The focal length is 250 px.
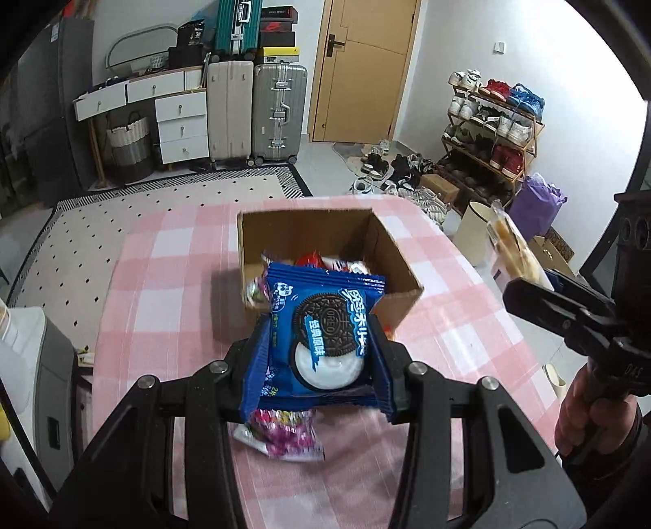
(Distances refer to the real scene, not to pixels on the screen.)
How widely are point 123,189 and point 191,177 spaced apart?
0.537 meters

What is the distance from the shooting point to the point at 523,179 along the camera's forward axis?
1.129m

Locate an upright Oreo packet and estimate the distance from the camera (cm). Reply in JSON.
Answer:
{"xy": [321, 325], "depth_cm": 11.2}

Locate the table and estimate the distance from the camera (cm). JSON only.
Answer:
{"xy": [162, 285], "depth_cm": 34.5}

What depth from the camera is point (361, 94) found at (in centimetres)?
197.6

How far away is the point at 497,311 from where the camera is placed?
388 millimetres

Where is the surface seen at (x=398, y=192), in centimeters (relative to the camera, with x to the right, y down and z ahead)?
(49.5, -39.4, 147.6)

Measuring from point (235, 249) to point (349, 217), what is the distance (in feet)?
0.671

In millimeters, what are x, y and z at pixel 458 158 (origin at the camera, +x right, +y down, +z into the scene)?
(1051, -732, 1576)

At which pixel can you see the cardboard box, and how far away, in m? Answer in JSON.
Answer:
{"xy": [390, 260], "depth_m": 0.332}

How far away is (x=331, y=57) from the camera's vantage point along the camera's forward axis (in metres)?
1.645

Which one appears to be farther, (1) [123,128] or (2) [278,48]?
(2) [278,48]

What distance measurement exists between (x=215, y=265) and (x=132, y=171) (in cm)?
158.4

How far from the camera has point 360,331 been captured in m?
0.112

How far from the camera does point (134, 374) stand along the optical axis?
0.234 metres

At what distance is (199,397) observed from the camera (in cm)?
6.2

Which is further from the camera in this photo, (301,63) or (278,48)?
(301,63)

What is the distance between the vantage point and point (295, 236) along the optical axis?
37.5 centimetres

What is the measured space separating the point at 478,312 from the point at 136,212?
1.575 m

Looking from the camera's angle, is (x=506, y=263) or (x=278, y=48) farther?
(x=278, y=48)
